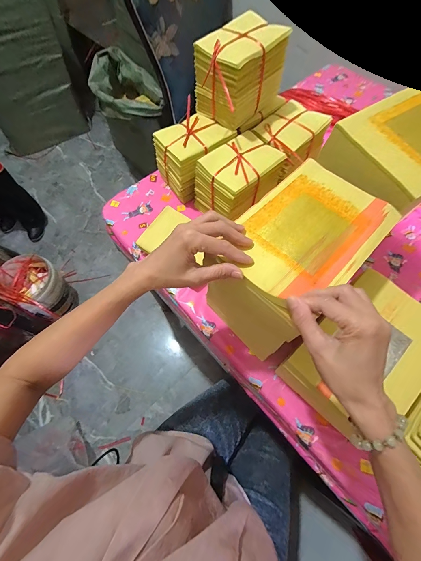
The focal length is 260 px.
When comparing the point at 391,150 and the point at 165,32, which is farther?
the point at 165,32

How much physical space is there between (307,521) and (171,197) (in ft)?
3.49

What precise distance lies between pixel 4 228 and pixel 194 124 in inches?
56.97

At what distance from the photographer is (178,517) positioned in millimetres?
246

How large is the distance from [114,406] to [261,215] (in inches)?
44.07

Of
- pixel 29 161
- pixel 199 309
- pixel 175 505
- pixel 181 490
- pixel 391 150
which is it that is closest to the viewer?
pixel 175 505

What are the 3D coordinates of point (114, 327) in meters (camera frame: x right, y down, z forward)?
(-0.494, 0.243, 1.323)

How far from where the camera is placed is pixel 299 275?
12.73 inches

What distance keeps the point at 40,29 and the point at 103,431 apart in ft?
6.27

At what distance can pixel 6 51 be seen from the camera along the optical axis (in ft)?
4.13

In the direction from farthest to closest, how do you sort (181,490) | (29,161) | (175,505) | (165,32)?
(29,161) > (165,32) > (181,490) > (175,505)

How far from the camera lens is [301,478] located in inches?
38.39

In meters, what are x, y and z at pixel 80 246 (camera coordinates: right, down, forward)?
(-0.747, -0.196, 1.471)

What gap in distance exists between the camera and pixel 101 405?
44.80 inches

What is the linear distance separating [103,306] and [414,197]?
441mm

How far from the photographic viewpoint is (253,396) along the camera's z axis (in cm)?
52.1

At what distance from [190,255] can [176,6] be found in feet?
3.72

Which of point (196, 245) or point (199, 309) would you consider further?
point (199, 309)

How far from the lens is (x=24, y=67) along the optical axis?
133.9 centimetres

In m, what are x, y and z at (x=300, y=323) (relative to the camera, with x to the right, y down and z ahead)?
(0.093, 0.045, 0.268)

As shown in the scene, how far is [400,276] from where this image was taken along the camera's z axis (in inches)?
22.73

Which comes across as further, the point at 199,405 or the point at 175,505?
the point at 199,405

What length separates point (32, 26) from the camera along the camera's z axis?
4.016ft
